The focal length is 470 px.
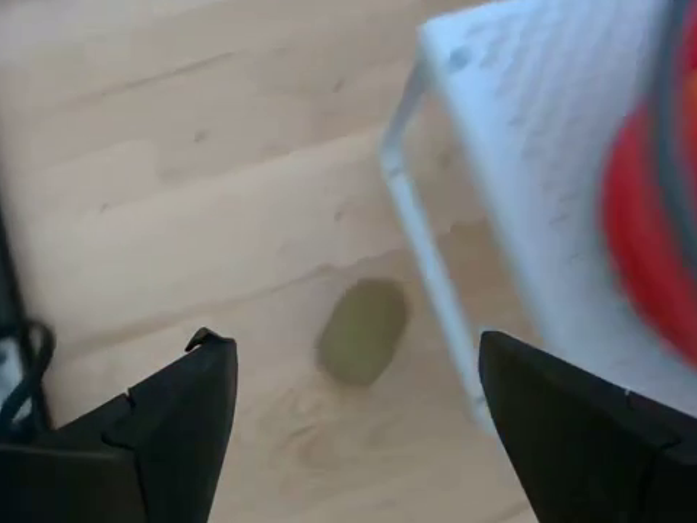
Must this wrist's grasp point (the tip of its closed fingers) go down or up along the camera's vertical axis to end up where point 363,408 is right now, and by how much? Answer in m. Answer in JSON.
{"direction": "down", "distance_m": 0.081}

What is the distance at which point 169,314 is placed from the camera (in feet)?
1.042

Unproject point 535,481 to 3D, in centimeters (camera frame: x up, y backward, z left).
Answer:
(-4.0, -8.7, -3.4)

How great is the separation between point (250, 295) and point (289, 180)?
3.51 inches

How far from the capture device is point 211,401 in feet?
0.272

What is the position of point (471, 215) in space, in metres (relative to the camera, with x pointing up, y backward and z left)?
(0.034, -0.356, -0.090)

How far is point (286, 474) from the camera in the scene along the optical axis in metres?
0.308

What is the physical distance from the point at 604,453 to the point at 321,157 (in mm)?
306

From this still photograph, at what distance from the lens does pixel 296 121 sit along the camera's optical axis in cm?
35.5

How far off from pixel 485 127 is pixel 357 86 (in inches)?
6.86

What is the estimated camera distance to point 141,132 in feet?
1.113

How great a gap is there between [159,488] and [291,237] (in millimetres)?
279

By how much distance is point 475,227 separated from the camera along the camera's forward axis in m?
0.354

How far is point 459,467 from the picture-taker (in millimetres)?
322

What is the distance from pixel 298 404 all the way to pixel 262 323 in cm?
6.1

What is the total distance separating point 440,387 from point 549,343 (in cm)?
13.5

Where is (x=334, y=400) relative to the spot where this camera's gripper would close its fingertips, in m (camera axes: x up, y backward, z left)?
(-0.075, -0.211, 0.012)

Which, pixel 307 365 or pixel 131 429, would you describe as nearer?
pixel 131 429

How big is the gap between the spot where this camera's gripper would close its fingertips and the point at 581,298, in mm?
138

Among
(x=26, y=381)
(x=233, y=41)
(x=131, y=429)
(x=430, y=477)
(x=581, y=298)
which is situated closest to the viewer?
(x=131, y=429)

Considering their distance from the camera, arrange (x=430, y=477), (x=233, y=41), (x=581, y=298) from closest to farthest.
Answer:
(x=581, y=298), (x=430, y=477), (x=233, y=41)

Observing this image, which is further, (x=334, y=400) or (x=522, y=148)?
(x=334, y=400)

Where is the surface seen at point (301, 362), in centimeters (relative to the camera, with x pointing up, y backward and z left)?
(-6.9, -32.2, 3.3)

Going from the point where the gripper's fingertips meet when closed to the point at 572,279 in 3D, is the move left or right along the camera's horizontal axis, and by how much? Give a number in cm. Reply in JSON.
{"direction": "right", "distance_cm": 9.4}

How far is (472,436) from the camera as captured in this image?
1.072 ft

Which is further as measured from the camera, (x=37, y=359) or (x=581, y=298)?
(x=37, y=359)

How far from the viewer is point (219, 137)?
1.134ft
